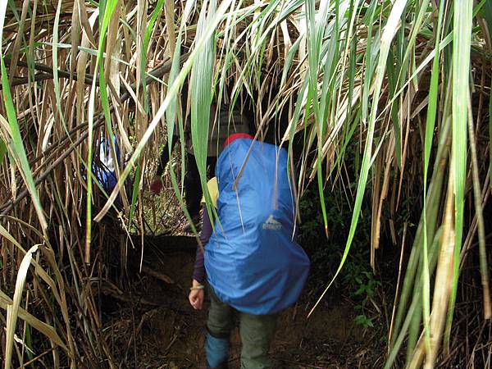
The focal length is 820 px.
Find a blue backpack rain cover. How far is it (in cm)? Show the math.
Position in the image: (256, 232)
Opposite edges: (251, 140), (259, 314)
Apparent span = √((259 - 251)² + (314 - 140)²) = 174 px
True span ≈ 77.0 cm
Distance from the camera = focal length × true span / apparent span = 820 × 77.0 / 174 = 362.9 cm
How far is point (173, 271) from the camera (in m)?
5.261
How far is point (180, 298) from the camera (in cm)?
514.1
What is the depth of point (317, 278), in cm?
515.9
